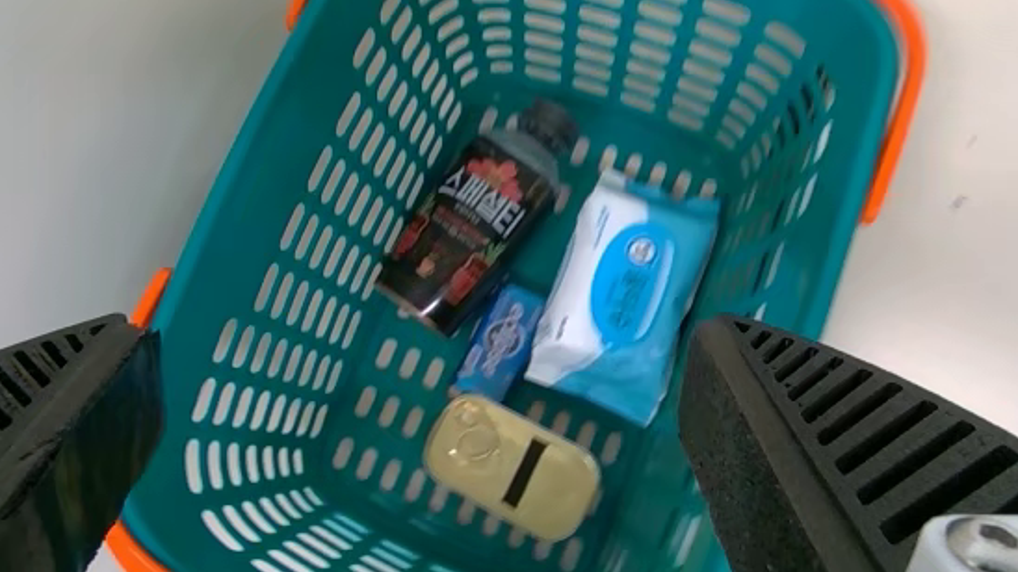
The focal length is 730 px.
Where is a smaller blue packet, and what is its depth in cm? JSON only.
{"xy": [498, 351], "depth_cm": 46.8}
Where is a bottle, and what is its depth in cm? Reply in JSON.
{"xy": [457, 240], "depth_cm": 44.4}
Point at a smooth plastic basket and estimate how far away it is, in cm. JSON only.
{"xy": [725, 58], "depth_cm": 40.7}
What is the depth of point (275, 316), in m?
0.388
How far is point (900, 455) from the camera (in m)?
0.080
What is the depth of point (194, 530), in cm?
32.6
